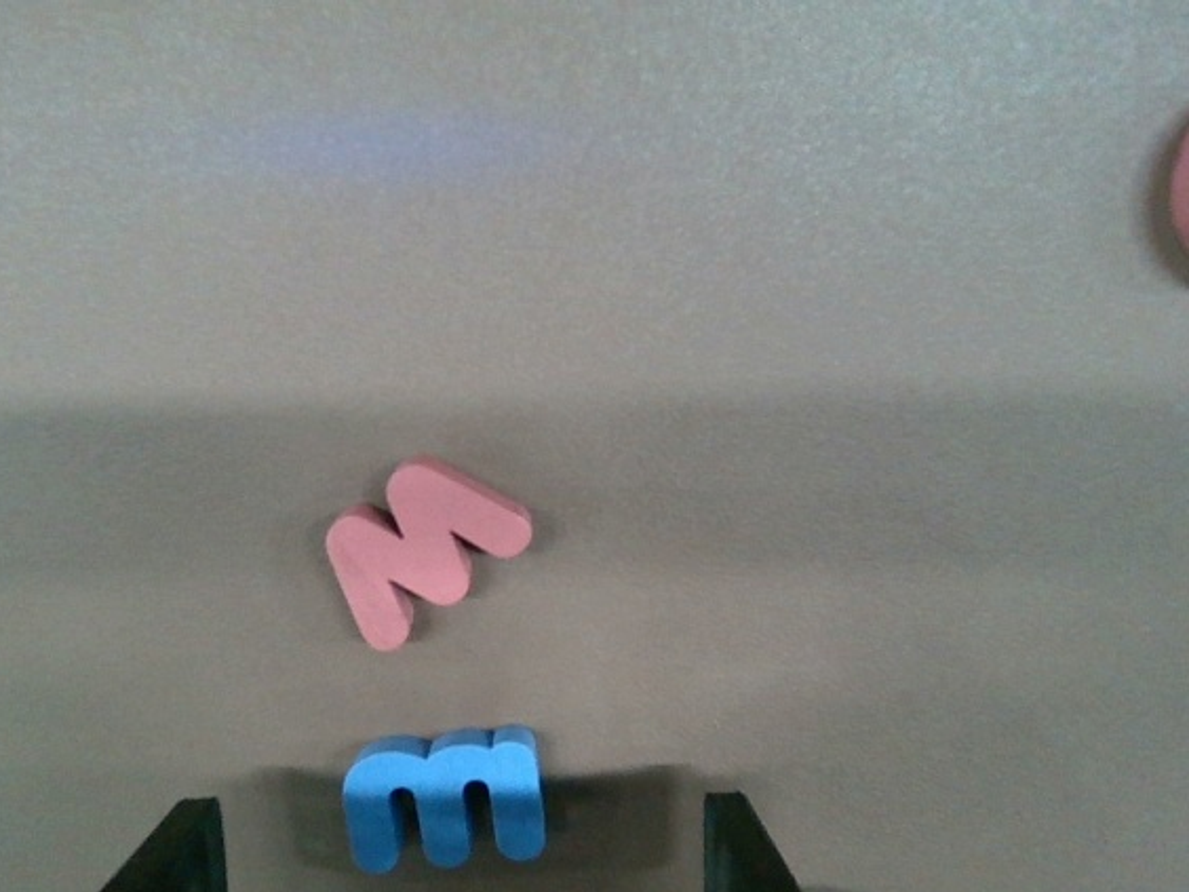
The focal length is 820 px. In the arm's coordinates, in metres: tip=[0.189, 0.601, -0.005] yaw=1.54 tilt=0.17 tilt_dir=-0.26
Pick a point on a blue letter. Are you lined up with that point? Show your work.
Blue letter: pixel (437, 770)
Going straight down, the gripper lands at: (465, 806)
Error right in the picture ~ -0.003 m
Error up in the picture ~ 0.015 m
Picture right, in the arm's axes = (cos(yaw), sin(yaw)) = (cos(1.54), sin(1.54)) = (0.031, 1.000)
Picture up, in the arm's axes = (-sin(yaw), cos(yaw)) = (-1.000, 0.031)
Move = error right * picture right + error up * picture up = -0.003 * (0.031, 1.000) + 0.015 * (-1.000, 0.031) = (-0.015, -0.003) m
Goal = tip + move = (0.189, 0.601) + (-0.015, -0.003) = (0.174, 0.598) m
Length of the move = sqrt((-0.015)**2 + (-0.003)**2) = 0.015 m
Lined up (within 0.02 m)? 0.015 < 0.02, so yes
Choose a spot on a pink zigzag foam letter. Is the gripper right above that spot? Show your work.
Pink zigzag foam letter: pixel (441, 507)
Going straight down, the gripper lands at: (465, 806)
Error right in the picture ~ -0.001 m
Error up in the picture ~ 0.065 m
Picture right, in the arm's axes = (cos(yaw), sin(yaw)) = (cos(1.54), sin(1.54)) = (0.031, 1.000)
Picture up, in the arm's axes = (-sin(yaw), cos(yaw)) = (-1.000, 0.031)
Move = error right * picture right + error up * picture up = -0.001 * (0.031, 1.000) + 0.065 * (-1.000, 0.031) = (-0.065, 0.001) m
Goal = tip + move = (0.189, 0.601) + (-0.065, 0.001) = (0.124, 0.602) m
Length of the move = sqrt((-0.065)**2 + 0.001**2) = 0.065 m
Lined up (within 0.02 m)? 0.065 >= 0.02, so no
